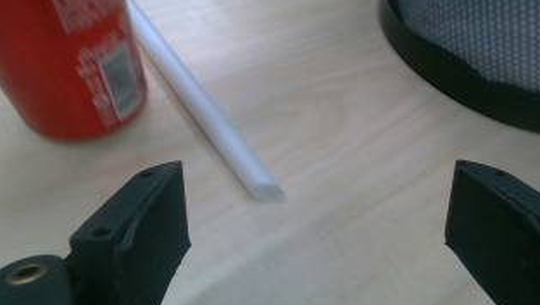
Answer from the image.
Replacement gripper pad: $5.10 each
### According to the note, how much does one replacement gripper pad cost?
One replacement gripper pad costs $5.10.

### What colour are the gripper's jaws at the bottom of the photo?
The gripper's jaws are black.

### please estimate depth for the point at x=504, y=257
Roughly 8 centimetres from the viewpoint.

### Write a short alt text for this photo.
A robot gripper reaches over a pale wooden table holding a drink can, a thin stick and a round mesh object.

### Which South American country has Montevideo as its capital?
Montevideo is the capital of Uruguay.

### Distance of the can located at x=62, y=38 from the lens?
Approximately 13 centimetres.

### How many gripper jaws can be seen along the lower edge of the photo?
Two jaws

